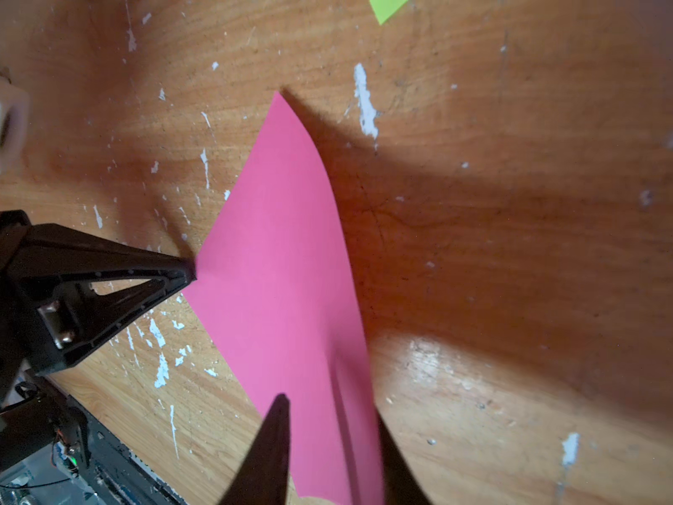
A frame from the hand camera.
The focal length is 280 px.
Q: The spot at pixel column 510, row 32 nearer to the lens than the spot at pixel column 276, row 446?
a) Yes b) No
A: b
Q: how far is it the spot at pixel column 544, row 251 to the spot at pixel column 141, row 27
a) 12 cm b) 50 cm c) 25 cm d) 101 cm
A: c
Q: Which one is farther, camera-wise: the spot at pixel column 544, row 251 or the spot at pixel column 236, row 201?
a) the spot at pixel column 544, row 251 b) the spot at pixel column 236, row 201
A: b
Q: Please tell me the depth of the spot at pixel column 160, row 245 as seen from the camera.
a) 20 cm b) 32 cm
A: a
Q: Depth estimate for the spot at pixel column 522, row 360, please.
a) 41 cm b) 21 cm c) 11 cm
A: c
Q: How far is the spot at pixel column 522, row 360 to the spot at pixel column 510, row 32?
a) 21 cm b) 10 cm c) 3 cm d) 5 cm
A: b
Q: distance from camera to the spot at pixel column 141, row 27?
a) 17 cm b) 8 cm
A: a
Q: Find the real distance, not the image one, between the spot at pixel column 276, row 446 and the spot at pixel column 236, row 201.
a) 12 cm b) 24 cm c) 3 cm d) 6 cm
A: a
